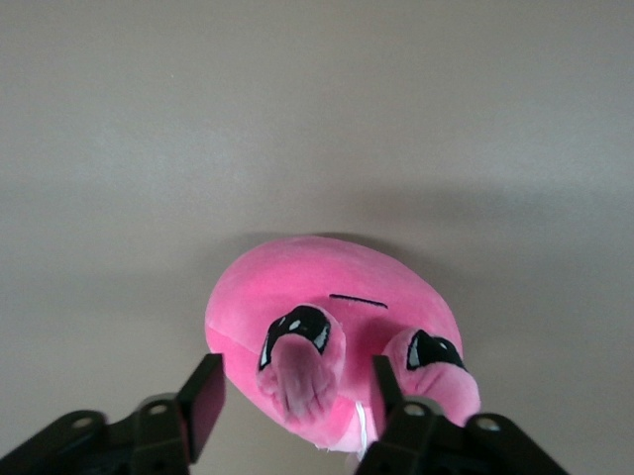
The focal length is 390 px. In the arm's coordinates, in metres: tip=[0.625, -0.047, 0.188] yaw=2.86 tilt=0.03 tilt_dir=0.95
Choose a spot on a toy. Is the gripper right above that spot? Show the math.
Toy: at (302, 311)
Going straight down, the gripper lands at: (298, 367)
Gap right in the picture ~ 0.001 m
Gap up in the picture ~ 0.021 m
Picture right, in the arm's axes = (cos(yaw), sin(yaw)) = (cos(2.86), sin(2.86)) = (-0.961, 0.278)
Picture up, in the arm's axes = (-sin(yaw), cos(yaw)) = (-0.278, -0.961)
Move = gap right * picture right + gap up * picture up = 0.001 * (-0.961, 0.278) + 0.021 * (-0.278, -0.961) = (-0.007, -0.020) m
Goal = tip + move = (0.625, -0.047) + (-0.007, -0.020) = (0.618, -0.067) m
Length of the move = sqrt((-0.007)**2 + (-0.020)**2) = 0.021 m
Lined up (within 0.02 m)? 0.021 >= 0.02, so no
